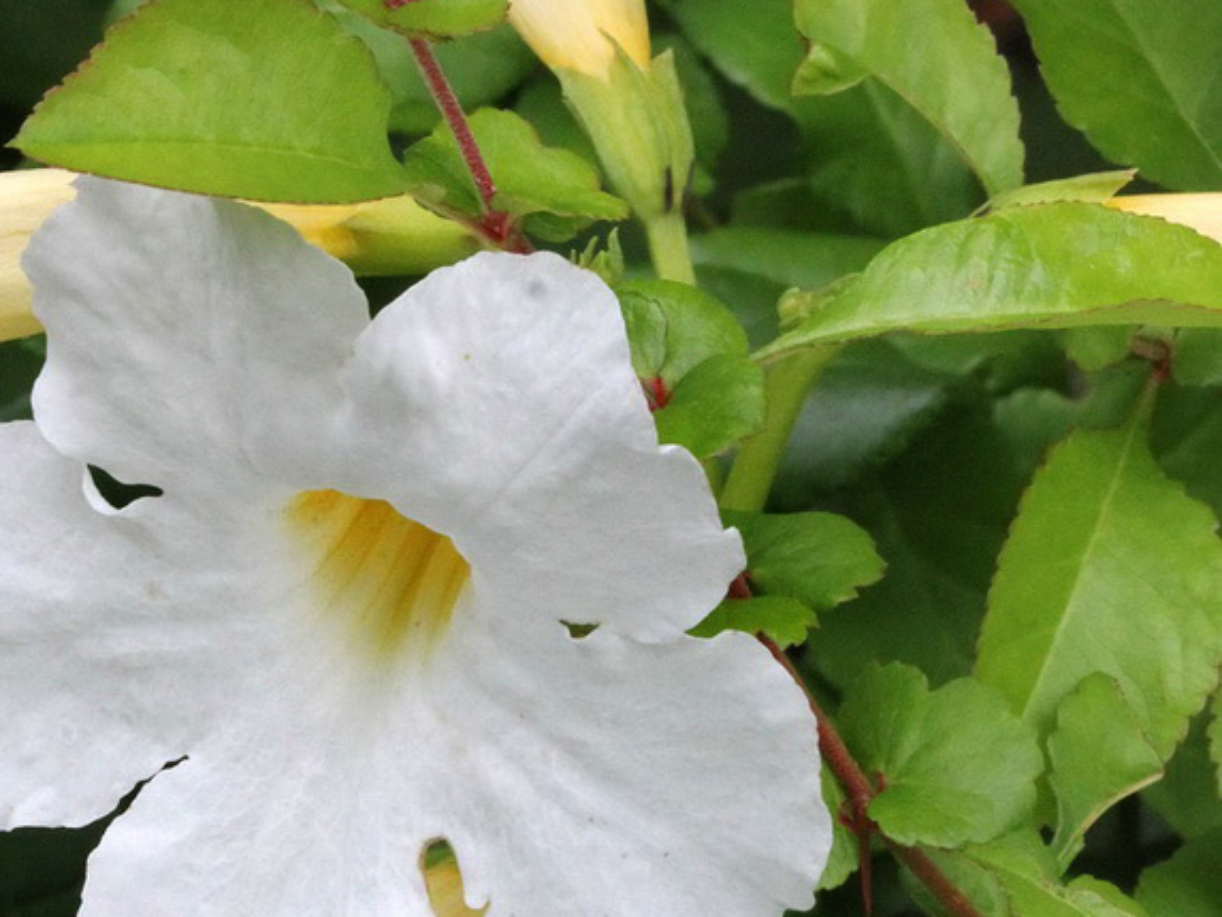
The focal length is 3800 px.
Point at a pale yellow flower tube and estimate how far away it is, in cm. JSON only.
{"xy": [9, 210], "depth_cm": 26.0}
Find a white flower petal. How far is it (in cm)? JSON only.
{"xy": [37, 632], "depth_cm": 24.0}
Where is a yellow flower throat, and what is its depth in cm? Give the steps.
Position in the image: (378, 572)
Endpoints: (297, 493), (444, 632)
Size in pixels = √((444 - 297)² + (632 - 493)²) = 202 px
Actual size ≈ 1.3 cm
Distance from the camera = focal length · actual size / size in pixels = 3800 · 1.3 / 202 = 24.5 cm
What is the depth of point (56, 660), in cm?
24.2
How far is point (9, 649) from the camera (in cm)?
24.0
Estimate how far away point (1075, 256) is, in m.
0.234
